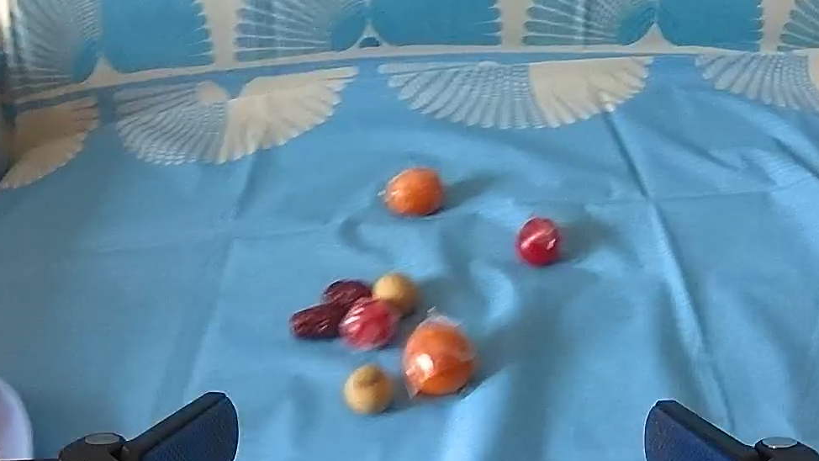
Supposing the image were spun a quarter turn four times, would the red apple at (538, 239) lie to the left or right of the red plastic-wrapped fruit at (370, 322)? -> Right
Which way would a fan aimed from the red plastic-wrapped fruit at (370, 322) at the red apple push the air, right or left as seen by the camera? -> Right
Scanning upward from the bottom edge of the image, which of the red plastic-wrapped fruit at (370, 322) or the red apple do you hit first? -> The red plastic-wrapped fruit
